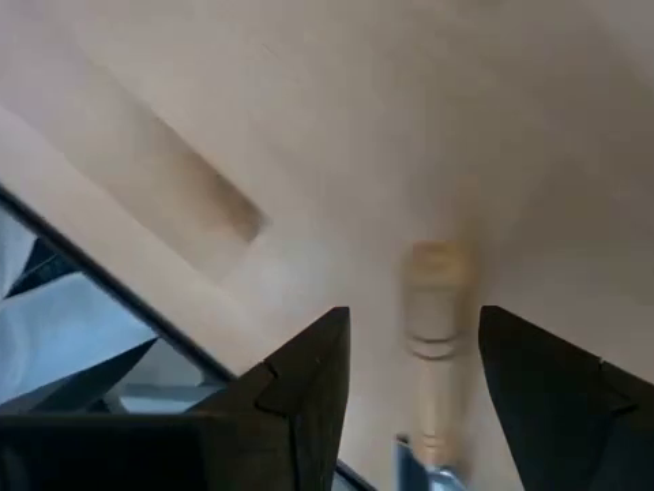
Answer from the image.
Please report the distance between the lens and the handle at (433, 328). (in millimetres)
It's about 133 millimetres away.
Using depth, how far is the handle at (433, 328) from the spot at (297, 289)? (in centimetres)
roughly 5.2 centimetres
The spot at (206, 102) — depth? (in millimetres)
That's 131 millimetres.
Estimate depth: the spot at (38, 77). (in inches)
I'd say 6.2 inches.
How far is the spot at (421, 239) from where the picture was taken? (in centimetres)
Approximately 12.2 centimetres.
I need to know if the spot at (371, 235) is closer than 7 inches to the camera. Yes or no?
Yes
